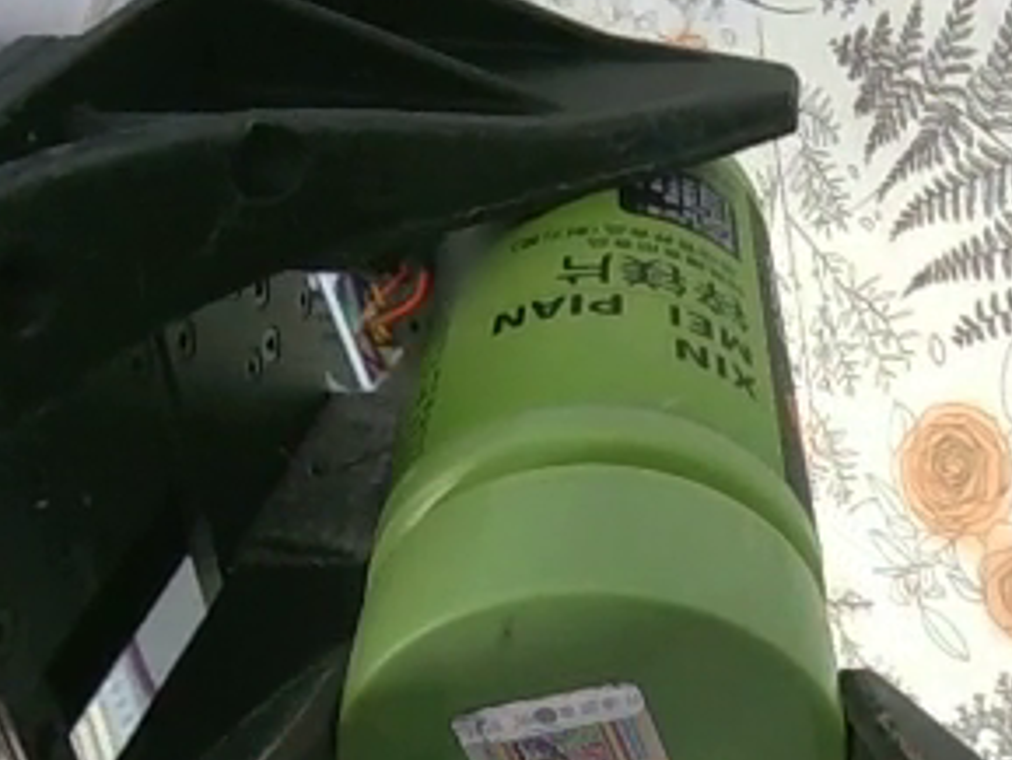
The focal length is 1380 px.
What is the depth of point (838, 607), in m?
0.439
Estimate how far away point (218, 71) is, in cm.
17.7
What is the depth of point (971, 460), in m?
0.398
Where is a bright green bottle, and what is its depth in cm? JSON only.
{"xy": [593, 723], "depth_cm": 12.6}
